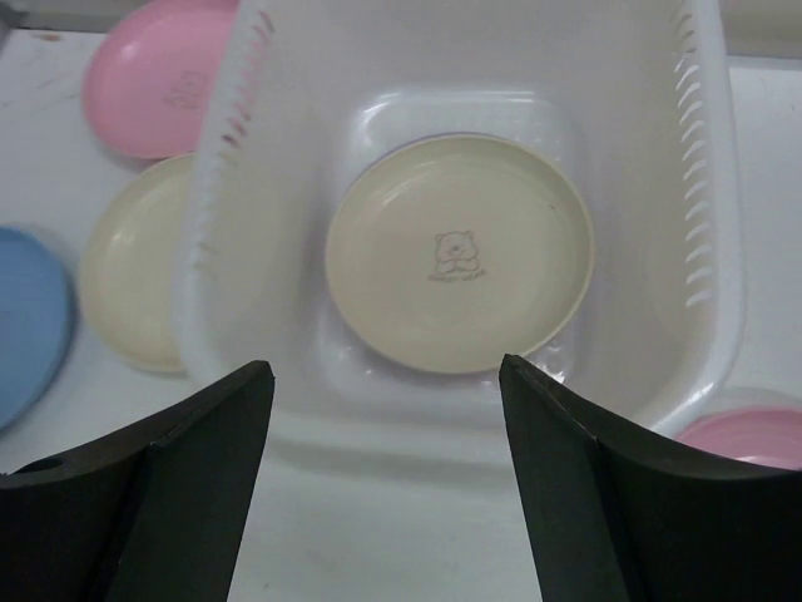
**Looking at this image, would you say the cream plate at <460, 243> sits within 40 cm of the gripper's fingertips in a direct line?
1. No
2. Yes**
2. Yes

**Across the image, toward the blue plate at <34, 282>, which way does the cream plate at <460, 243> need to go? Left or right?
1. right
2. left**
2. left

